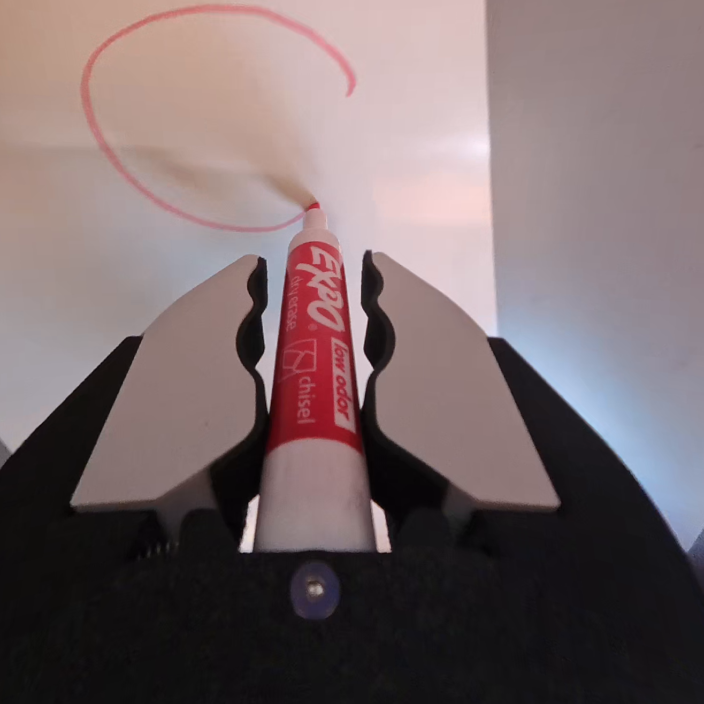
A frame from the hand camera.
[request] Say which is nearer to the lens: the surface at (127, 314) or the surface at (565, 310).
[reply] Of the surface at (127, 314) and the surface at (565, 310), nearest the camera position is the surface at (127, 314).
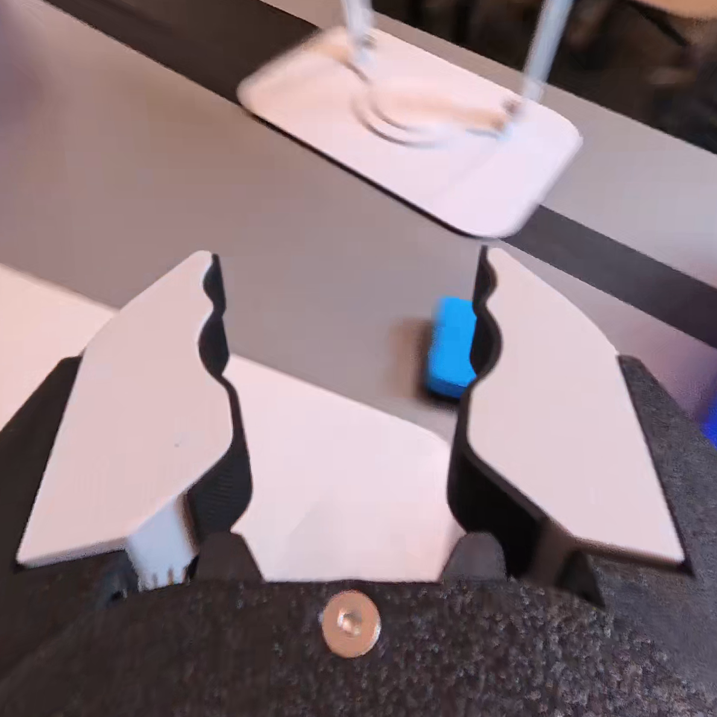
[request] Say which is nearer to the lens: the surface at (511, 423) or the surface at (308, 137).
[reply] Of the surface at (511, 423) and the surface at (308, 137), nearest the camera position is the surface at (511, 423).
